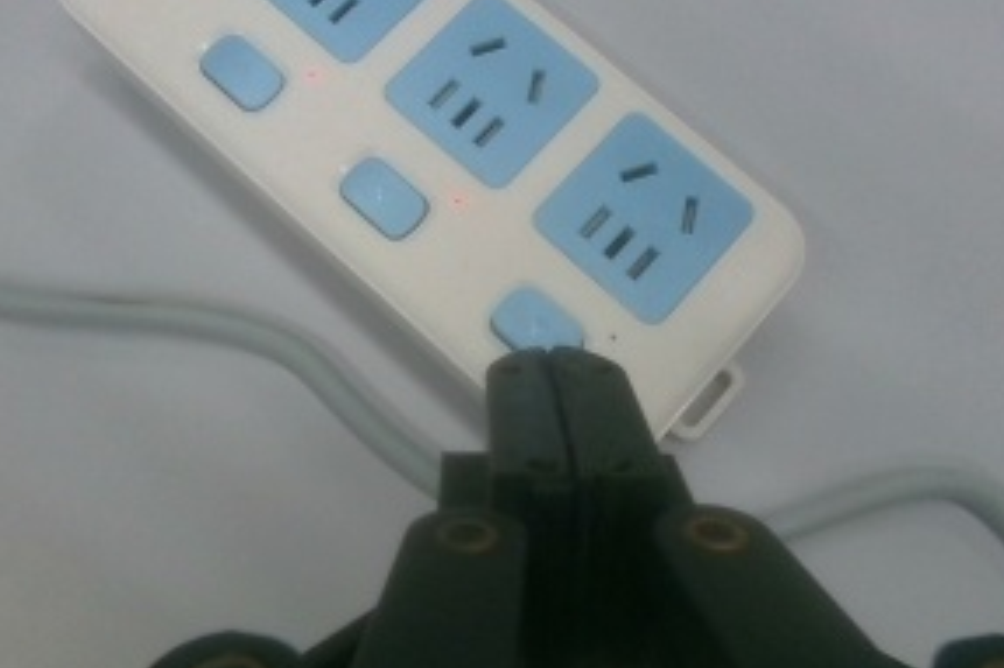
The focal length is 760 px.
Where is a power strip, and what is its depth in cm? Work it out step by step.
Position in the image: (495, 180)
Edges: (333, 256), (538, 7)
Span in the image = √((538 − 333)² + (256 − 7)²) = 323 px
Real span ≈ 7.0 cm
Distance from the camera = focal length × real span / span in the image = 760 × 7.0 / 323 = 16.5 cm
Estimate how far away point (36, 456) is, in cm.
17.8
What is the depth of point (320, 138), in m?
0.16
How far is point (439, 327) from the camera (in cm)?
15.4
